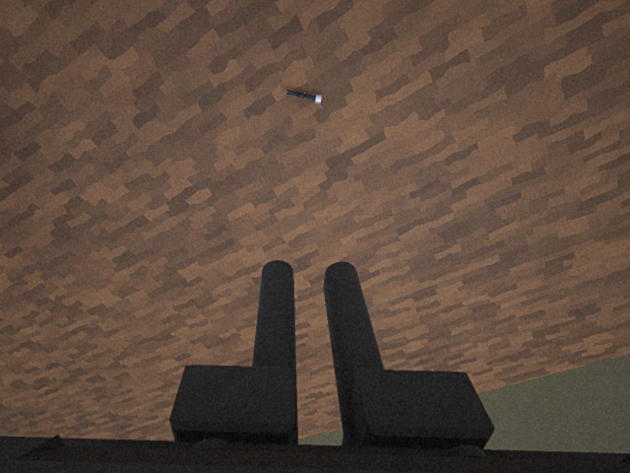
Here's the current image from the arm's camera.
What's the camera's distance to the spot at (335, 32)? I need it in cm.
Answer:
27.6
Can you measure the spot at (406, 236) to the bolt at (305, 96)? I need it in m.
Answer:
0.186
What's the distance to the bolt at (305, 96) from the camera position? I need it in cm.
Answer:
29.6
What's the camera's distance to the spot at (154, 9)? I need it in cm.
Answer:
25.6
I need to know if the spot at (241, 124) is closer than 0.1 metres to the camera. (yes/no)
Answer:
No
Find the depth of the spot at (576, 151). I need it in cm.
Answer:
34.6
